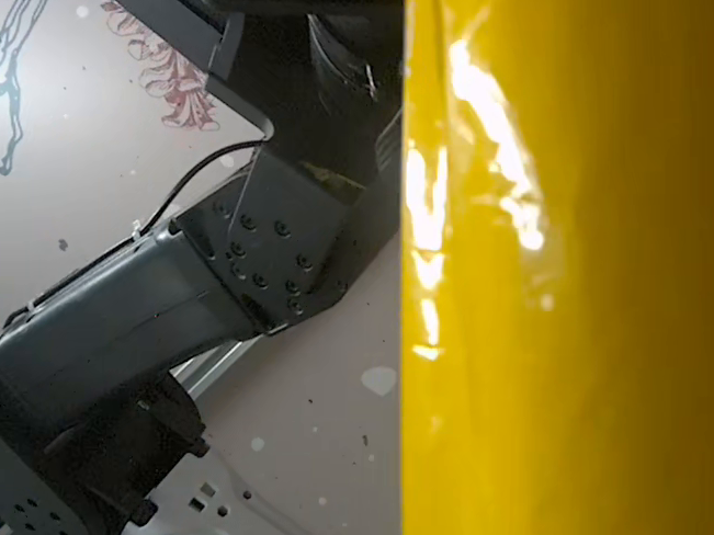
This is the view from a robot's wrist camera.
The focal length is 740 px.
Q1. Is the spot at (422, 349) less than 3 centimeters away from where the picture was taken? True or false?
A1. false

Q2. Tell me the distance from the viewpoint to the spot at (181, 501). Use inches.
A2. about 18.0 inches

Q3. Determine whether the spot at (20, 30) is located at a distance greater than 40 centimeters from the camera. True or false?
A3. true

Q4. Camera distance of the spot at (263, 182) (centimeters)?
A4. about 28.3 centimeters

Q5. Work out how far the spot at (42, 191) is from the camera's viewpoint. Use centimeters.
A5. about 78.0 centimeters

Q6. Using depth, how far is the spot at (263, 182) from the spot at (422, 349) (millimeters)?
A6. about 214 millimeters

